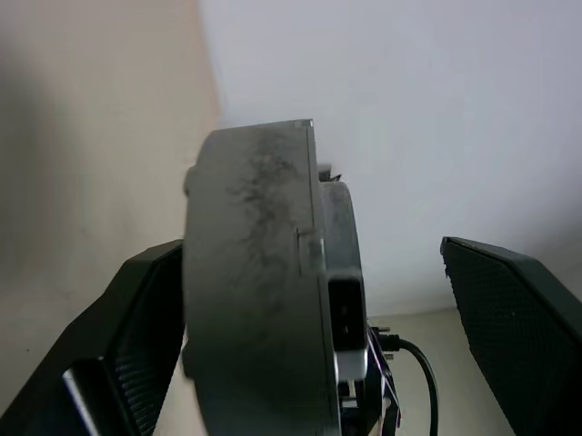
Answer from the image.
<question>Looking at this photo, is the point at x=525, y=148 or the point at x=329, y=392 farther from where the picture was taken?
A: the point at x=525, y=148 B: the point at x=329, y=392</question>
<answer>A: the point at x=525, y=148</answer>
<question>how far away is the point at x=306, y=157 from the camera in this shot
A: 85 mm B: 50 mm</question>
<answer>A: 85 mm</answer>
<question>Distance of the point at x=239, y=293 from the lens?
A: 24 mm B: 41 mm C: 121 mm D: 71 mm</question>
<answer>D: 71 mm</answer>
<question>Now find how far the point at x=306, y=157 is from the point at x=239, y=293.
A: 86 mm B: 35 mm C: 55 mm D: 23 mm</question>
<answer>B: 35 mm</answer>
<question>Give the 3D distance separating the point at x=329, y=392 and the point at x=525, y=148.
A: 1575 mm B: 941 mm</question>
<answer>B: 941 mm</answer>
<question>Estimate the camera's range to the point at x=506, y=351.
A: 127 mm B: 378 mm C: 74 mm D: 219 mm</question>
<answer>C: 74 mm</answer>
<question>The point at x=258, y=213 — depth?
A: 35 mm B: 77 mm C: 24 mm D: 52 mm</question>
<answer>B: 77 mm</answer>
